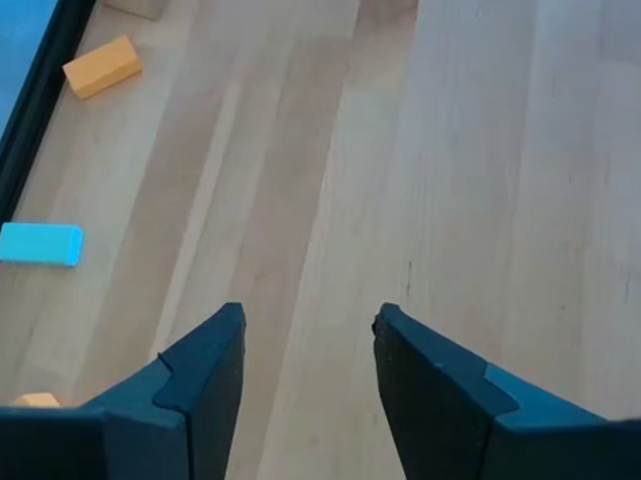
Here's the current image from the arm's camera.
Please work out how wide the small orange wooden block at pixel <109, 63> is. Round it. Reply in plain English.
The width of the small orange wooden block at pixel <109, 63> is 3 cm.
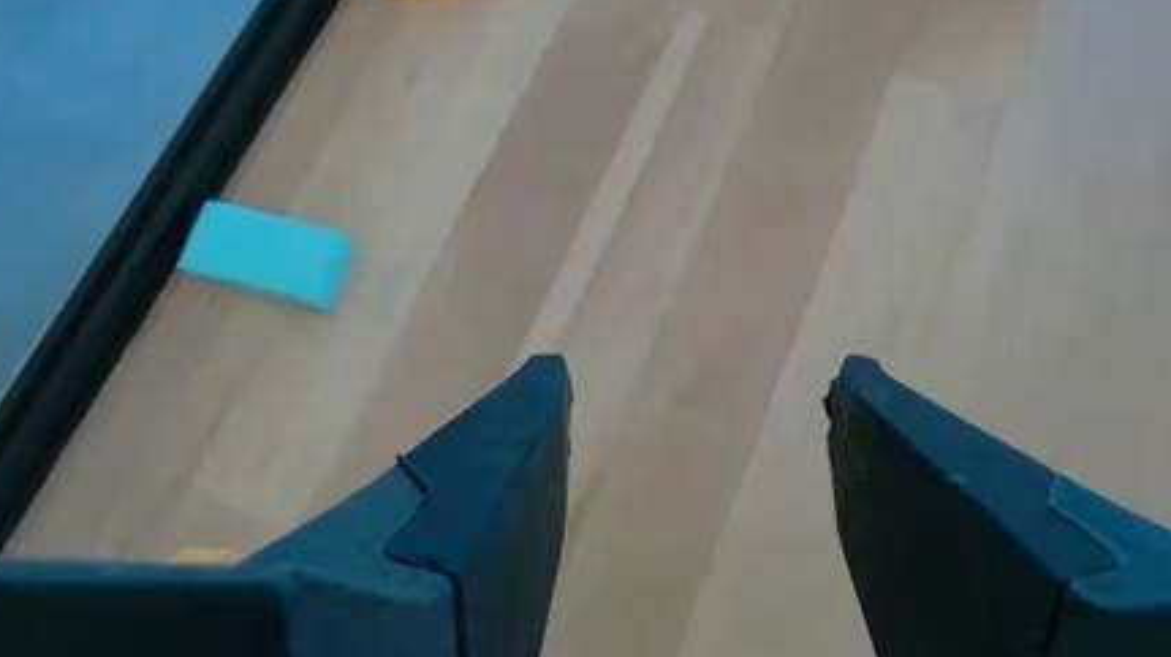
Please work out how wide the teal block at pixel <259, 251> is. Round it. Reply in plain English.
The width of the teal block at pixel <259, 251> is 3 cm.
